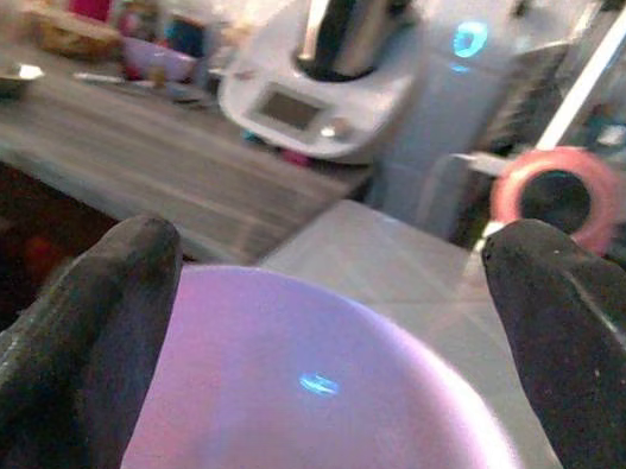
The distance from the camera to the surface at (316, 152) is 0.711 metres.
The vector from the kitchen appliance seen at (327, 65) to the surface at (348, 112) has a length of 0.091 metres.
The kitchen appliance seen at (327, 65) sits 0.754 metres from the camera.
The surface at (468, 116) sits 0.884 metres from the camera.
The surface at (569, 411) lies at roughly 0.075 metres from the camera.
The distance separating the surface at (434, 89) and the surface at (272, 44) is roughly 0.316 metres.
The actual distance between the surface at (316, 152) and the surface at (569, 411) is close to 0.653 metres.
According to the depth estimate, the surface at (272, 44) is 0.793 metres from the camera.
